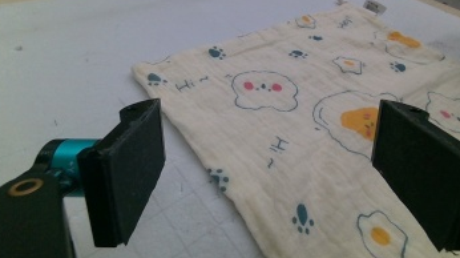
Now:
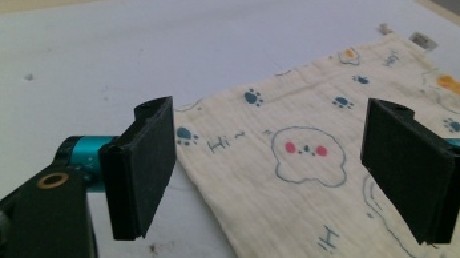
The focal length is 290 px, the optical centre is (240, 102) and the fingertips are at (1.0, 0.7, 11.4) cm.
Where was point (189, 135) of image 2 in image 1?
[159, 79]
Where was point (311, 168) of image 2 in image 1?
[267, 99]
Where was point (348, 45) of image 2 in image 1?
[305, 13]
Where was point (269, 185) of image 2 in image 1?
[228, 111]
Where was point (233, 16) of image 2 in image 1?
out of view
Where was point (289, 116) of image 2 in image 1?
[248, 64]
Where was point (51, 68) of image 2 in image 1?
[37, 41]
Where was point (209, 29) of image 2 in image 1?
[179, 8]
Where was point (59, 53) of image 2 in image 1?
[44, 31]
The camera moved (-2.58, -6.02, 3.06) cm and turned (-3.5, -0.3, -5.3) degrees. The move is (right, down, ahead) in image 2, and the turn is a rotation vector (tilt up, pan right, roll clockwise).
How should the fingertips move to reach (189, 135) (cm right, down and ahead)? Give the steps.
Same point in image 1: (159, 79)
Lens distortion: small
With the camera's turn undone = (159, 79) rotated by (3.5, 0.3, 5.3) degrees = (163, 54)
Disparity in y = 54 - 135 = -81 px
Pixels from centre = 54 - 102 = -48 px
Depth = (focal length × move down - pixels from centre × move ahead) / disparity = (290 × (-6.02) - (-48) × 3.06) / (-81) = (-1745.8 - (-146.88)) / (-81) = -1598.92 / (-81) = 19.7 cm
Right of the camera = (x - centre x) × depth / focal length = (189 - 240) × 19.7 / 290 = -3.5 cm
Down from the camera = (y - centre y) × depth / focal length = (135 - 102) × 19.7 / 290 = 2.2 cm
From the fingertips = (right, down, depth) - fingertips = (-3.5, 2.2, 19.7) - (1.0, 0.7, 11.4) = (-4.5, 1.5, 8.3) cm
Would closing now pinch that exact spot? no
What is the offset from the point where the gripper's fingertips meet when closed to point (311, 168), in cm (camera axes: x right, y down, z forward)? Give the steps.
Same point in image 1: (267, 99)
Lens distortion: small
With the camera's turn undone = (267, 99) rotated by (3.5, 0.3, 5.3) degrees = (270, 84)
Disparity in y = 84 - 168 = -84 px
Pixels from centre = 84 - 102 = -18 px
Depth = (focal length × move down - pixels from centre × move ahead) / disparity = (290 × (-6.02) - (-18) × 3.06) / (-84) = (-1745.8 - (-55.08)) / (-84) = -1690.72 / (-84) = 20.1 cm
Right of the camera = (x - centre x) × depth / focal length = (311 - 240) × 20.1 / 290 = 4.9 cm
Down from the camera = (y - centre y) × depth / focal length = (168 - 102) × 20.1 / 290 = 4.6 cm
From the fingertips = (right, down, depth) - fingertips = (4.9, 4.6, 20.1) - (1.0, 0.7, 11.4) = (3.9, 3.9, 8.7) cm
Would closing now pinch that exact spot? no
